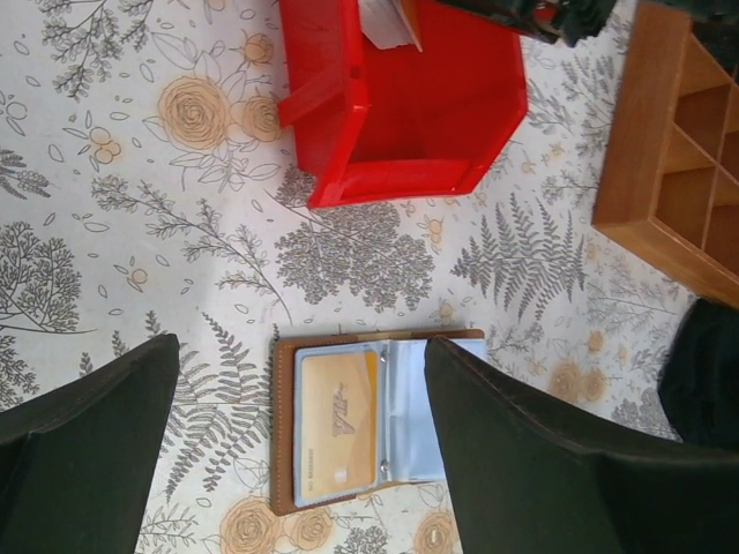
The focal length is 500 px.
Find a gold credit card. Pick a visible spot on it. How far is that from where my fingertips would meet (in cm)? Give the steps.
Where the fingertips would meet: at (302, 344), depth ≈ 14.9 cm
Gold credit card: at (338, 380), depth ≈ 30.1 cm
Ahead = object depth - fingertip depth = 30.1 - 14.9 = 15.2 cm
Right of the fingertips ≈ 2.0 cm
Down from the fingertips ≈ 4.1 cm
Total distance = √(ahead² + right² + down²) = √(15.2² + 2.0² + 4.1²) = 15.9 cm
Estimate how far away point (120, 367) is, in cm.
11.2
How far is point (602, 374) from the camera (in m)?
0.447
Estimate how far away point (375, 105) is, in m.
0.323
